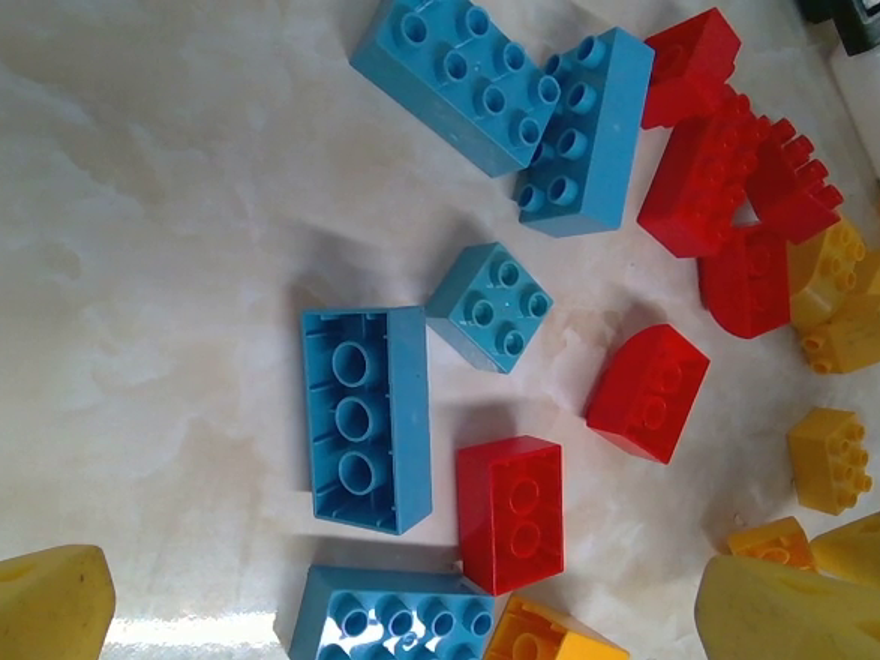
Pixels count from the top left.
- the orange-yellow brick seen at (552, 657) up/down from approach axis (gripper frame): 4.4 in down
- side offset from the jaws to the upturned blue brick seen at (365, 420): 0.5 in left
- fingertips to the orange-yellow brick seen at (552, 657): 5.6 in
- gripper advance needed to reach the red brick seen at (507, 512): 3.6 in
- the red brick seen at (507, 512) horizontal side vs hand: Right
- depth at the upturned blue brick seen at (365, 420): 6.9 in
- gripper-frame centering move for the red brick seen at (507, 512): 1.4 in right, then 2.4 in down
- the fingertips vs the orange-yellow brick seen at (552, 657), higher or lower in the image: Higher
